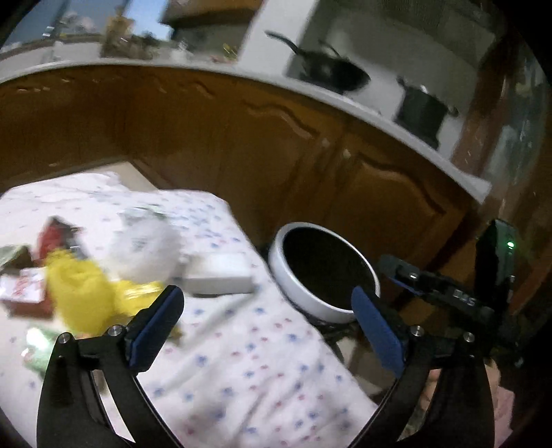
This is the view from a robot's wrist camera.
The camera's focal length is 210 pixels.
<question>How far into the scene is the point at (262, 130), counting from the camera, in meters? Digits only.</question>
<answer>0.693</answer>
<question>How far into the scene is the point at (276, 317), counting from the camera, in meters? Digits only.</question>
<answer>0.252</answer>
<question>How far into the scene is the point at (306, 227), counting from the camera, in meters? Digits only.</question>
<answer>0.408</answer>
<question>How far into the scene is the point at (164, 88), counting from the camera, in meters? Digits only.</question>
<answer>0.880</answer>
<question>How far into the scene is the point at (314, 62), counting from the camera, in meters? Digits only.</question>
<answer>0.655</answer>
